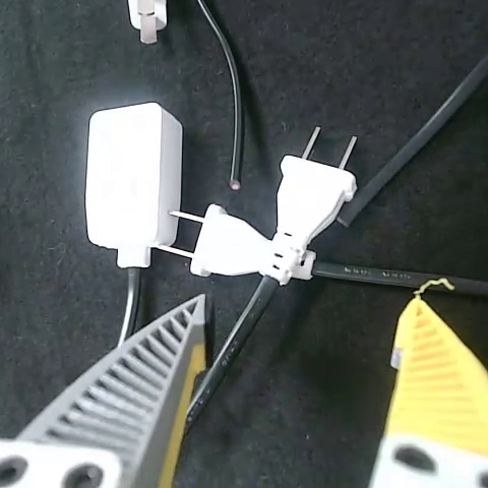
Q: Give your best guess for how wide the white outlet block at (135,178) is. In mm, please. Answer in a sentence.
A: The span of the white outlet block at (135,178) from edge to edge is 34 millimeters.
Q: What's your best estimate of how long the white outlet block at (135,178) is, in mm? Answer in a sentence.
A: In real life, the white outlet block at (135,178) is about 57 millimeters long.
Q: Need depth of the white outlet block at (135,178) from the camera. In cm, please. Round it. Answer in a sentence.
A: The white outlet block at (135,178) lies at roughly 16 centimeters from the camera.
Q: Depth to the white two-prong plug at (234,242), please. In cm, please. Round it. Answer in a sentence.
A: The white two-prong plug at (234,242) sits 14 centimeters from the camera.
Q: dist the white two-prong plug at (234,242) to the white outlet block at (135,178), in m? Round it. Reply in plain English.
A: Straight-line distance, the white two-prong plug at (234,242) to the white outlet block at (135,178): 0.04 meters.
